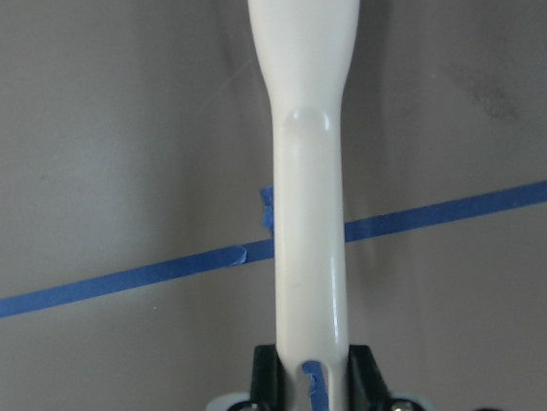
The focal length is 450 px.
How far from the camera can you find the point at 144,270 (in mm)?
226

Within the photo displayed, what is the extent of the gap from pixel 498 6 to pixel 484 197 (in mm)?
83

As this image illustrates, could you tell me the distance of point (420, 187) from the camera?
0.210 m

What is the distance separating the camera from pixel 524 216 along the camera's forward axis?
0.210m

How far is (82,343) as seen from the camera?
9.32 inches

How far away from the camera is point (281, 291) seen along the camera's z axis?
0.145 meters

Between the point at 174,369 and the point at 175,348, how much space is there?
0.012 metres

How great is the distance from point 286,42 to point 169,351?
0.548ft

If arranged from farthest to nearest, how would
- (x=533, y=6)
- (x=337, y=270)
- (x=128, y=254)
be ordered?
(x=128, y=254), (x=533, y=6), (x=337, y=270)

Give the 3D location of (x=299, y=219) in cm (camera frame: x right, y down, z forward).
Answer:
(0.8, 0.5, 14.6)

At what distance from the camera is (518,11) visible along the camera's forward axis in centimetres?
19.2

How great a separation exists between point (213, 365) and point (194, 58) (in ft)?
0.505

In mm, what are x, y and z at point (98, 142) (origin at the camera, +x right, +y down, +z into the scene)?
(-83, -30, 214)

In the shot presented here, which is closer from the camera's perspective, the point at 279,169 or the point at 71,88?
the point at 279,169

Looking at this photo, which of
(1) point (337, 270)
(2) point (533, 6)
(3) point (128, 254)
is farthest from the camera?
(3) point (128, 254)

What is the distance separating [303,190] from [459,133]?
9.8 cm

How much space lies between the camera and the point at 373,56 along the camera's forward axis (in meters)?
0.199

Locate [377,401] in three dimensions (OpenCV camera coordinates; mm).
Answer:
(28, 53, 119)

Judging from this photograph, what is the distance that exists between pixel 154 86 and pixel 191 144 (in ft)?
0.101

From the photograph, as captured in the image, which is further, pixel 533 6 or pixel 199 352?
pixel 199 352

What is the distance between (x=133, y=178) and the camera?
8.53 inches

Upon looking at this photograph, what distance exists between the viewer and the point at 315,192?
0.481 ft

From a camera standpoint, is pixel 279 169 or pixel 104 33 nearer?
pixel 279 169
